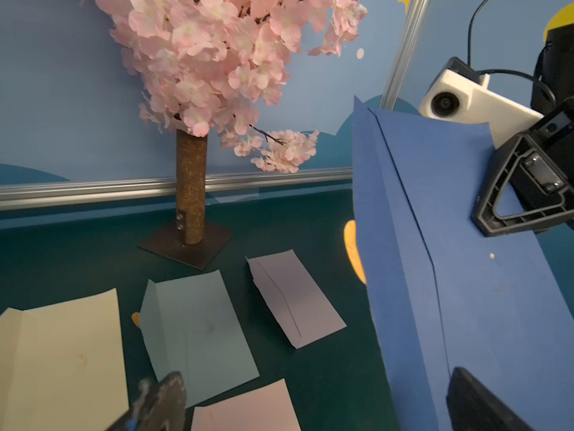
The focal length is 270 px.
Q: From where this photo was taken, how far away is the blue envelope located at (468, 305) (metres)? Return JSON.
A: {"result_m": 0.137}
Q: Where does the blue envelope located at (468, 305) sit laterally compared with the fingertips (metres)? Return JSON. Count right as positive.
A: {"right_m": 0.076}
